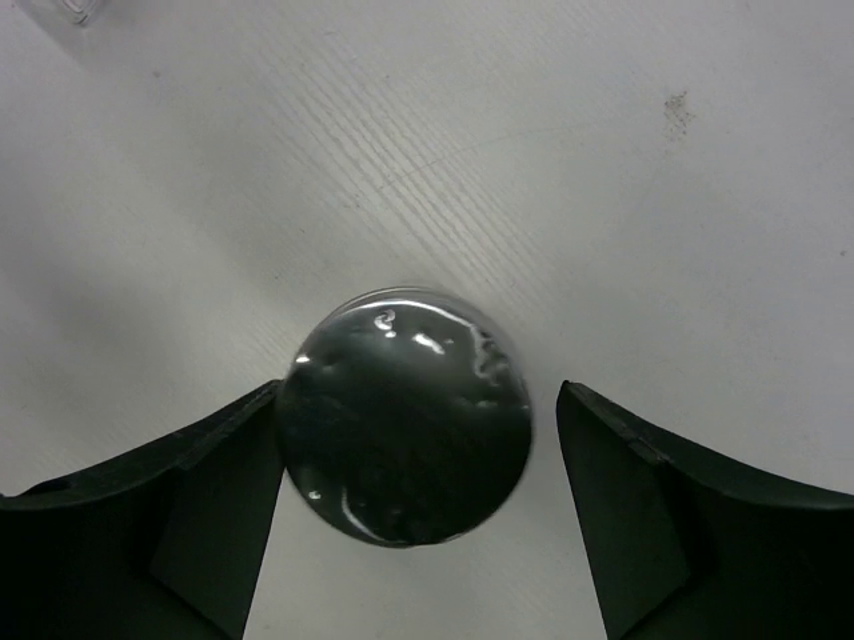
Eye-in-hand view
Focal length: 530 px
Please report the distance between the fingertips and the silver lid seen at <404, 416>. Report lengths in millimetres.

41 mm.

